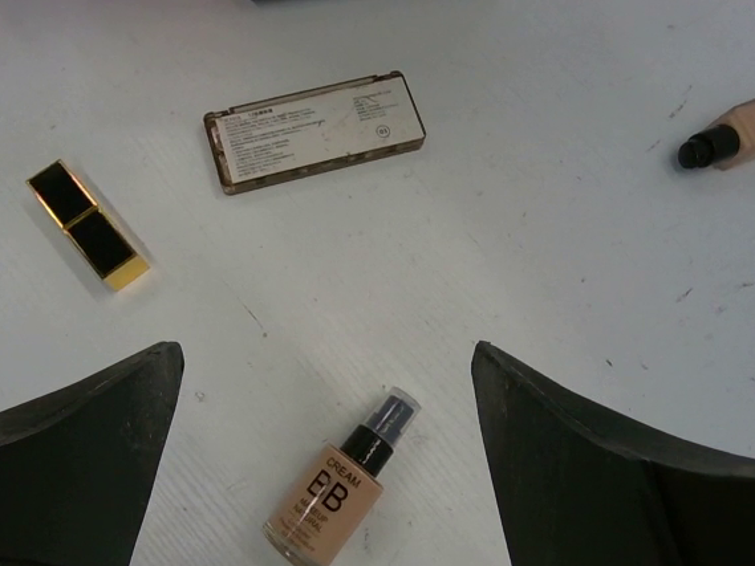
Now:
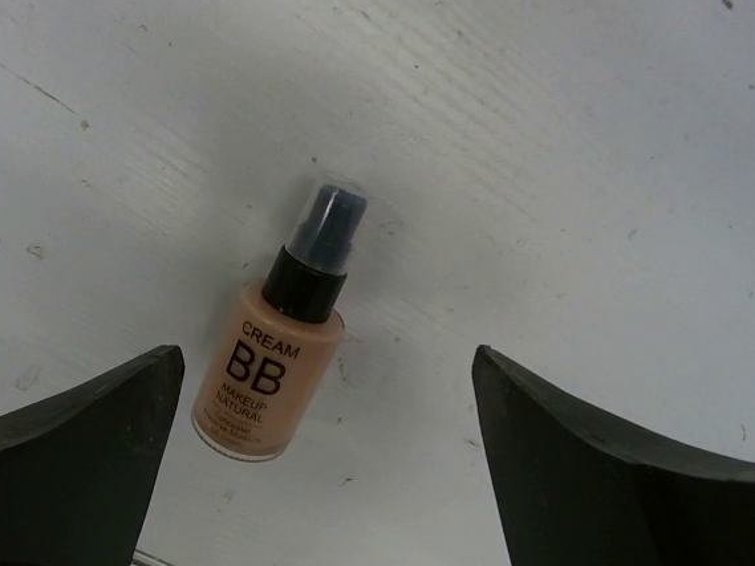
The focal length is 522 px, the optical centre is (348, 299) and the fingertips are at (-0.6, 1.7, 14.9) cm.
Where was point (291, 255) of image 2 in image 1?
[365, 426]
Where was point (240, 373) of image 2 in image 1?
[317, 491]
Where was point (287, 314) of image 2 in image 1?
[356, 460]
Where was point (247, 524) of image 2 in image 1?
out of view
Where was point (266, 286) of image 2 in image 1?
[344, 445]
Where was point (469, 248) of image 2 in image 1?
[466, 466]
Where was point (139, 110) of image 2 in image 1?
[297, 336]
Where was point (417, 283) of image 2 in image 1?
[429, 482]
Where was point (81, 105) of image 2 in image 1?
[267, 325]
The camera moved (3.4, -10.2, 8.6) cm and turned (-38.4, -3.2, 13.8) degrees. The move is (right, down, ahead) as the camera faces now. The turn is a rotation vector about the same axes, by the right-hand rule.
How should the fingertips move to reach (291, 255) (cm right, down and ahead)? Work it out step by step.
Match in image 1: (365, 426)
Lens distortion: small
With the camera's turn undone = (365, 426) rotated by (38.4, 3.2, -13.8) degrees = (384, 49)
Disparity in y = 49 - 255 = -206 px
Pixels from centre = 49 - 299 = -250 px
Depth = (focal length * move down - pixels from centre * move ahead) / disparity = (522 * (-10.2) - (-250) * 8.6) / (-206) = (-5324.4 - (-2150)) / (-206) = -3174.4 / (-206) = 15.4 cm
Right of the camera = (x - centre x) * depth / focal length = (291 - 348) * 15.4 / 522 = -1.7 cm
Down from the camera = (y - centre y) * depth / focal length = (255 - 299) * 15.4 / 522 = -1.3 cm
From the fingertips = (right, down, depth) - fingertips = (-1.7, -1.3, 15.4) - (-0.6, 1.7, 14.9) = (-1.1, -3.0, 0.5) cm
If I closed now, would that point be between the fingertips? no
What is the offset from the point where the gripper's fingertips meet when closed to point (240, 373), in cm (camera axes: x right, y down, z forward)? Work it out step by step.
Match in image 1: (317, 491)
Lens distortion: small
With the camera's turn undone = (317, 491) rotated by (38.4, 3.2, -13.8) degrees = (350, 129)
Disparity in y = 129 - 373 = -244 px
Pixels from centre = 129 - 299 = -170 px
Depth = (focal length * move down - pixels from centre * move ahead) / disparity = (522 * (-10.2) - (-170) * 8.6) / (-244) = (-5324.4 - (-1462)) / (-244) = -3862.4 / (-244) = 15.8 cm
Right of the camera = (x - centre x) * depth / focal length = (240 - 348) * 15.8 / 522 = -3.3 cm
Down from the camera = (y - centre y) * depth / focal length = (373 - 299) * 15.8 / 522 = 2.2 cm
From the fingertips = (right, down, depth) - fingertips = (-3.3, 2.2, 15.8) - (-0.6, 1.7, 14.9) = (-2.7, 0.5, 0.9) cm
If I closed now, would that point be between the fingertips? maybe
